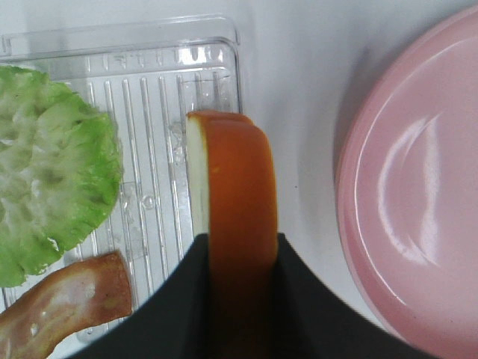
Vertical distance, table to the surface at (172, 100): 0.0 cm.
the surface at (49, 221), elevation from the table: 1.9 cm.
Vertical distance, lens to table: 22.7 cm.
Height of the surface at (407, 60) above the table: 2.7 cm.
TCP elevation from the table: 11.2 cm.
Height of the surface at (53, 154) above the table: 2.0 cm.
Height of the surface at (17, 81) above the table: 3.7 cm.
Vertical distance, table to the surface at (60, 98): 2.0 cm.
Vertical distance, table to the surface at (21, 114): 3.4 cm.
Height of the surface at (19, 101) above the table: 3.5 cm.
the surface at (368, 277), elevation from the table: 1.6 cm.
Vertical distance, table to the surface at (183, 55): 0.0 cm.
